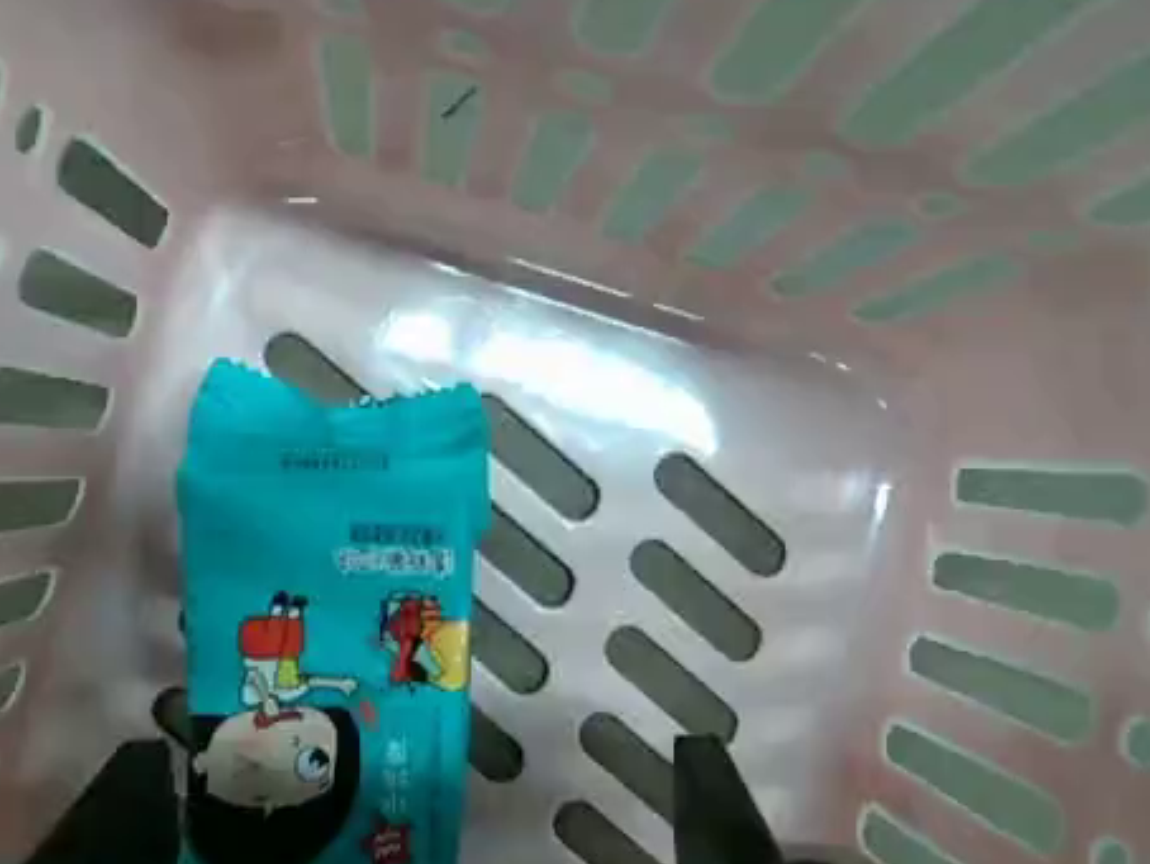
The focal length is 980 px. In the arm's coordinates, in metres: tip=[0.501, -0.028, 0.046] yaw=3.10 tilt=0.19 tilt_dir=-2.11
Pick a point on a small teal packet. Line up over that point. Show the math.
Small teal packet: at (328, 685)
Spot straight below the gripper: (429, 743)
Gap right in the image ≈ -0.017 m
Gap up in the image ≈ 0.009 m
Image right, in the arm's axes = (cos(yaw), sin(yaw)) = (cos(3.10), sin(3.10)) = (-0.999, 0.042)
Image up, in the arm's axes = (-sin(yaw), cos(yaw)) = (-0.042, -0.999)
Move = gap right * image right + gap up * image up = -0.017 * (-0.999, 0.042) + 0.009 * (-0.042, -0.999) = (0.017, -0.010) m
Goal = tip + move = (0.501, -0.028) + (0.017, -0.010) = (0.518, -0.038) m
Distance to move = sqrt(0.017^2 + (-0.010)^2) = 0.01972 m
Lined up already (within 0.02 m)? 0.01972 < 0.02, so yes
